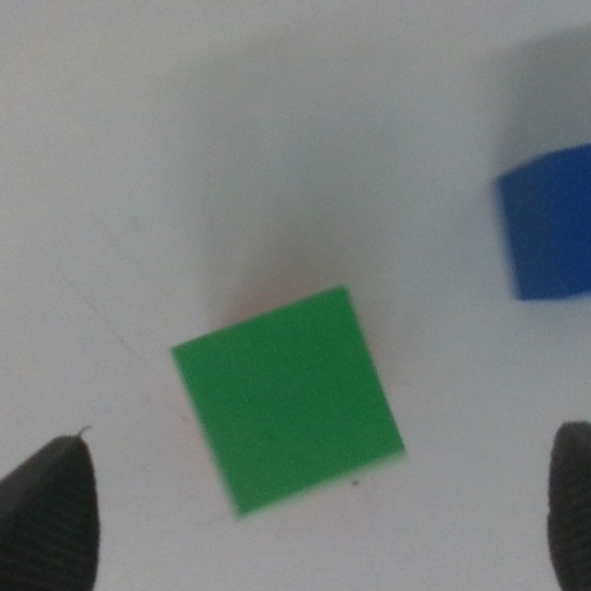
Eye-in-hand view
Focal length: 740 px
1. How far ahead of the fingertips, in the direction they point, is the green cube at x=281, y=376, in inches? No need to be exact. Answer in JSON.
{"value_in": 3}
